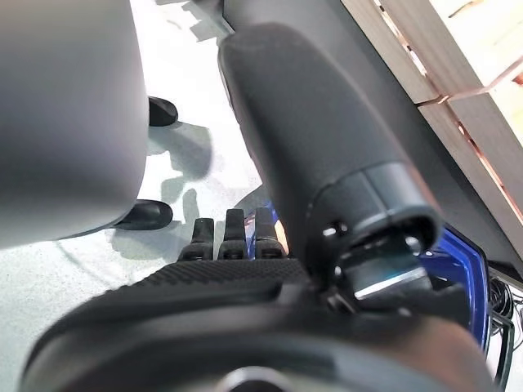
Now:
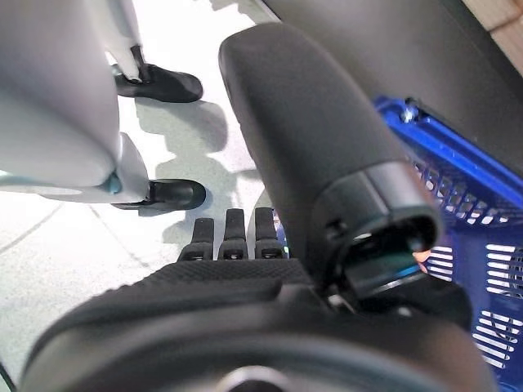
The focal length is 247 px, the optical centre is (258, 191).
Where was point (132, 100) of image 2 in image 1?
hidden
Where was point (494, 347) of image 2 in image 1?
hidden
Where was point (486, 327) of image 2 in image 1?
hidden
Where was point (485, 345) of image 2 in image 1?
hidden
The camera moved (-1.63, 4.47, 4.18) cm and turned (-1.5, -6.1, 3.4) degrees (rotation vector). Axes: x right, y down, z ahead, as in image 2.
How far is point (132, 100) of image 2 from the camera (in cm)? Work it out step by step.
Match in image 1: hidden, so can't triangulate
Depth by eye ≈ 54.0 cm
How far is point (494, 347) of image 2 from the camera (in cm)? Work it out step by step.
Match in image 1: hidden, so can't triangulate
Depth by eye ≈ 38.7 cm
